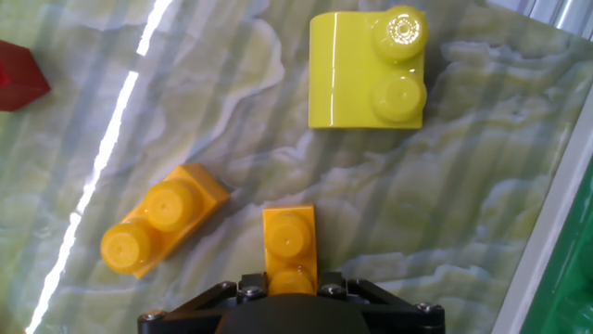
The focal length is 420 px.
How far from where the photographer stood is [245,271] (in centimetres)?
27.3

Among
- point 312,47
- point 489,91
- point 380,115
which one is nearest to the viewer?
point 380,115

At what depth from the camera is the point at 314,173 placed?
269 mm

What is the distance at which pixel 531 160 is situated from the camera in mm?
263

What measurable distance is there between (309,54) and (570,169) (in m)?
0.18

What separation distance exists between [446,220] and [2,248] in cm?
29.2

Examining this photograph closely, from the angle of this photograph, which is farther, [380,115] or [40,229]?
[40,229]

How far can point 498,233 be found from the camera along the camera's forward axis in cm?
26.5

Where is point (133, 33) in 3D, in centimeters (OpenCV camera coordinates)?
(-10.6, -8.3, 26.9)

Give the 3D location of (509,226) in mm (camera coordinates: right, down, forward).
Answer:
(132, 40, 265)

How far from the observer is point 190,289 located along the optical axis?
27.5 cm

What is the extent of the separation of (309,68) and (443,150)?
0.10m

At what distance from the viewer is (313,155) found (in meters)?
0.27

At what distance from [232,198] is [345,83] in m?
0.10

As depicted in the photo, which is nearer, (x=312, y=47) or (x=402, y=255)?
(x=312, y=47)

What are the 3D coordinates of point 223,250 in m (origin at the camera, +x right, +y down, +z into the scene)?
(-0.049, 0.057, 0.273)

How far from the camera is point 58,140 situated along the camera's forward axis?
0.27 meters

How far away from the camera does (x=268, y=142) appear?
269 millimetres

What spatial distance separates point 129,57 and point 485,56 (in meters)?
0.23

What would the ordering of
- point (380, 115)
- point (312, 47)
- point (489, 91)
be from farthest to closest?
point (489, 91), point (312, 47), point (380, 115)

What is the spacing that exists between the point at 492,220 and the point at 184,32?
0.23 m

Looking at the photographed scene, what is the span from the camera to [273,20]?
0.27 metres
